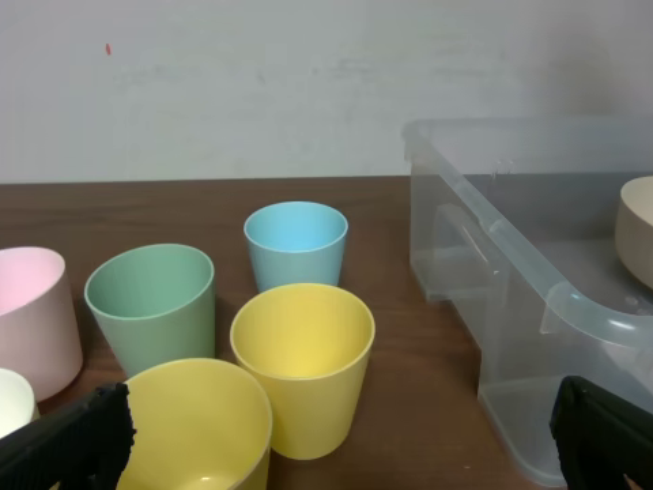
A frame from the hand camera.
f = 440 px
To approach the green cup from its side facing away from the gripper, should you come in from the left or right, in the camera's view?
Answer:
Left.
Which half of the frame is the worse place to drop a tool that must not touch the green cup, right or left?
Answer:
Left.
